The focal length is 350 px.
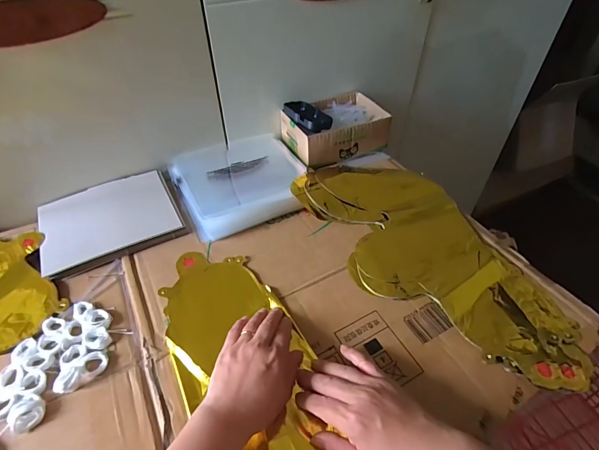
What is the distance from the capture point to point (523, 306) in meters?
0.464

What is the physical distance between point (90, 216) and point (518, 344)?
628mm

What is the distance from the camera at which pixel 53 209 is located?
22.55 inches

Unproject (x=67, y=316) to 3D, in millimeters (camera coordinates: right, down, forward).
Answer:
(-295, 116, 449)

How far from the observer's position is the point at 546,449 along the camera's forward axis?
0.707 metres

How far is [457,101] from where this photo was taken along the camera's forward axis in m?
1.577

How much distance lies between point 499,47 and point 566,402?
1.283 meters

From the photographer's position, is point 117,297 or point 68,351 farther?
point 117,297

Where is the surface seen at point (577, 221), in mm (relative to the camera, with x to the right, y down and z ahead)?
(1399, -16, 1774)

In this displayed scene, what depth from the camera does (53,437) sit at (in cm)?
35.5

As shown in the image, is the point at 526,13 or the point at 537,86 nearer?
the point at 537,86

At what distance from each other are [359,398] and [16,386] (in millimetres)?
371

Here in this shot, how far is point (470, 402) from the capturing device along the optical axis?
385mm

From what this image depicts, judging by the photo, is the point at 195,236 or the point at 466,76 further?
the point at 466,76

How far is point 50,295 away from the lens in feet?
1.552

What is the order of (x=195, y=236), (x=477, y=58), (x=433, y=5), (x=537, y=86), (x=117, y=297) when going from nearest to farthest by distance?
(x=117, y=297) < (x=195, y=236) < (x=433, y=5) < (x=537, y=86) < (x=477, y=58)

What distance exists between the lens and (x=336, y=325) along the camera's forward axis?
0.446 meters

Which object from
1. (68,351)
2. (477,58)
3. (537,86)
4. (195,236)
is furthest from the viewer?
(477,58)

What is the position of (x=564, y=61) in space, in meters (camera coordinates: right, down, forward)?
(0.832, -0.510, 1.105)

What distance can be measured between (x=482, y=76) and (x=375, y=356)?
1.493 metres

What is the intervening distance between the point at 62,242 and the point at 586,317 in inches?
28.95

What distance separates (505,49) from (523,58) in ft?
0.248

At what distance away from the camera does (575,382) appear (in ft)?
1.266
